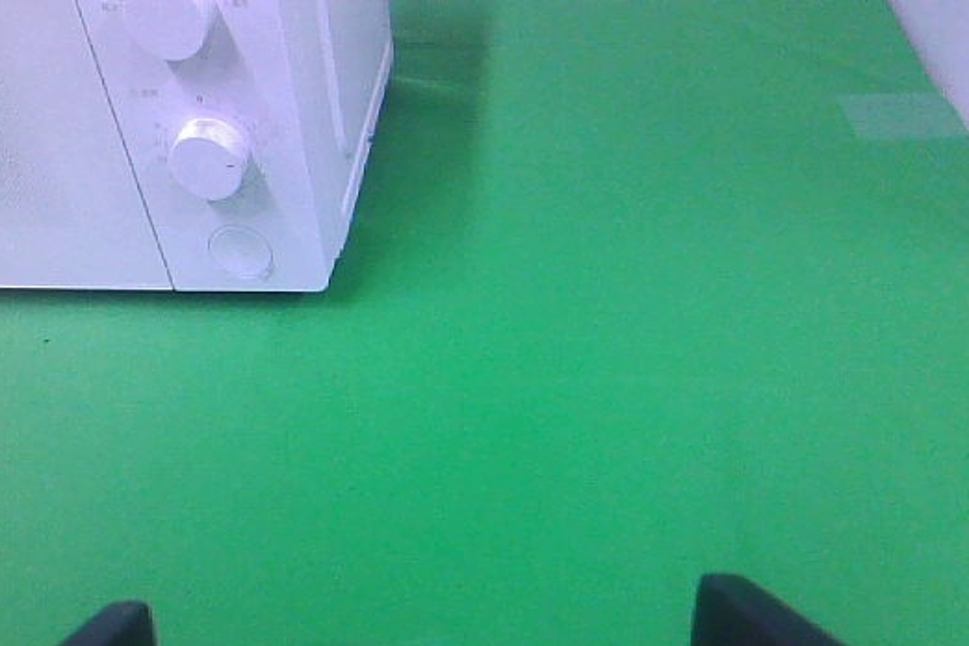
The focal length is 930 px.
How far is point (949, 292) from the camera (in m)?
0.530
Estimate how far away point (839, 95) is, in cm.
67.8
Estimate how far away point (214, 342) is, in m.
0.518
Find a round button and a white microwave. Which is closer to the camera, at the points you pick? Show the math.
Round button: pixel (167, 32), depth: about 40.6 cm
White microwave: pixel (6, 143), depth: about 47.7 cm
Depths: 40.6 < 47.7
Answer: round button
